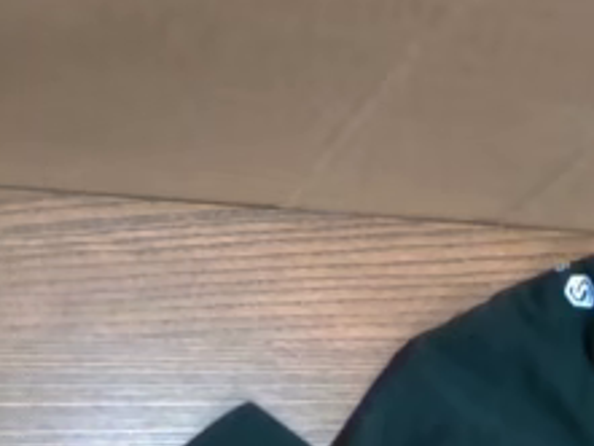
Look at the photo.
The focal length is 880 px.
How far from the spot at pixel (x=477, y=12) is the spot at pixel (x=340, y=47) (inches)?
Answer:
2.2 in.
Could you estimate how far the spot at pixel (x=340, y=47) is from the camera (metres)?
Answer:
0.367 m.
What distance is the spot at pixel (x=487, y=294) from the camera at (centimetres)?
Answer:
54.2 cm.
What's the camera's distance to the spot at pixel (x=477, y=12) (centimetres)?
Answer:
35.2 cm.
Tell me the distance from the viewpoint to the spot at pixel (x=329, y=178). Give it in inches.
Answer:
19.0 in.
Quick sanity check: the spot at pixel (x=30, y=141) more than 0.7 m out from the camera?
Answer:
Nope.
